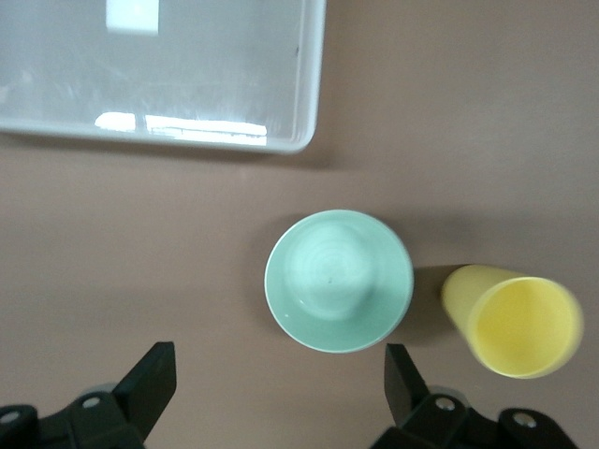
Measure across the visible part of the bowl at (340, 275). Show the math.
Actual size ≈ 12.2 cm
Edge pixels: (265, 281), (413, 281)
Size in the image = 413 - 265 = 148 px
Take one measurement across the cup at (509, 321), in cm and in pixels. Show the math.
Actual size ≈ 7.5 cm
Edge pixels: (498, 373), (520, 273)
Size in the image = sqrt((520 - 498)^2 + (373 - 273)^2) = 102 px
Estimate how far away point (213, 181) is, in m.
0.324
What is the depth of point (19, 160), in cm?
32.2
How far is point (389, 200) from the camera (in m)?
0.326
